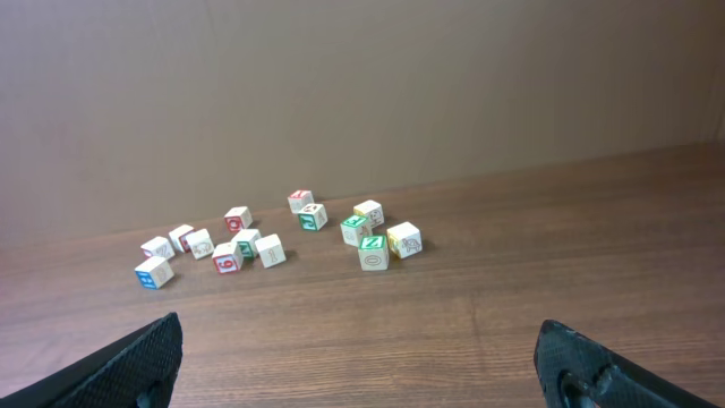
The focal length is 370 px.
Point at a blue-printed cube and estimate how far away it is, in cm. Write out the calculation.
Position in the image: (153, 271)
Endpoints: (146, 259), (163, 285)
Size in pixels = √((163 - 146)² + (285 - 259)²) = 31 px
Real size ≈ 4.1 cm
Distance = focal length · real size / size in pixels = 370 · 4.1 / 31 = 48.9 cm
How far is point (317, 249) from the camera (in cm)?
50.1
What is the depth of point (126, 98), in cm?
58.1
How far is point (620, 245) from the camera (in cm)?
38.9
